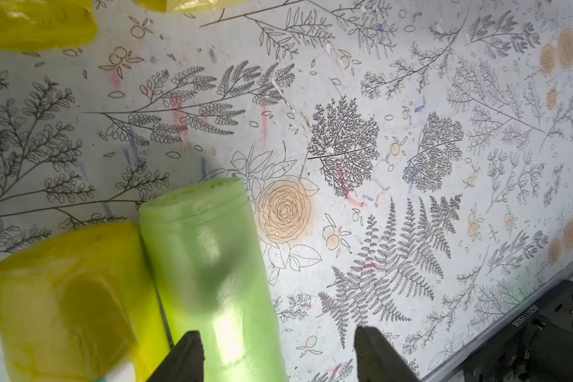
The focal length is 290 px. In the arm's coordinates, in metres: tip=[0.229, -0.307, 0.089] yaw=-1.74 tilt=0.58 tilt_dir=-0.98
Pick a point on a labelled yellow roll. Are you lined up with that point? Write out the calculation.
Labelled yellow roll: pixel (71, 291)
Where the gripper would land: (241, 290)
Offset right in the image ≈ -0.061 m
Offset up in the image ≈ 0.016 m
Image right, in the arm's axes = (cos(yaw), sin(yaw)) = (cos(-1.74), sin(-1.74)) = (-0.168, -0.986)
Image up, in the arm's axes = (-sin(yaw), cos(yaw)) = (0.986, -0.168)
Move = offset right * image right + offset up * image up = -0.061 * (-0.168, -0.986) + 0.016 * (0.986, -0.168) = (0.026, 0.057) m
New position = tip + move = (0.229, -0.307) + (0.026, 0.057) = (0.255, -0.250) m
Distance to move = sqrt(0.026^2 + 0.057^2) = 0.063 m
Lined up (within 0.02 m)? 0.063 >= 0.02, so no
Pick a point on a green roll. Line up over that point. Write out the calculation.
Green roll: pixel (199, 233)
Where the gripper would land: (241, 290)
Offset right in the image ≈ -0.018 m
Offset up in the image ≈ 0.027 m
Image right, in the arm's axes = (cos(yaw), sin(yaw)) = (cos(-1.74), sin(-1.74)) = (-0.168, -0.986)
Image up, in the arm's axes = (-sin(yaw), cos(yaw)) = (0.986, -0.168)
Move = offset right * image right + offset up * image up = -0.018 * (-0.168, -0.986) + 0.027 * (0.986, -0.168) = (0.030, 0.013) m
New position = tip + move = (0.229, -0.307) + (0.030, 0.013) = (0.259, -0.294) m
Distance to move = sqrt(0.030^2 + 0.013^2) = 0.033 m
Lined up before moving (within 0.02 m)? 0.033 >= 0.02, so no
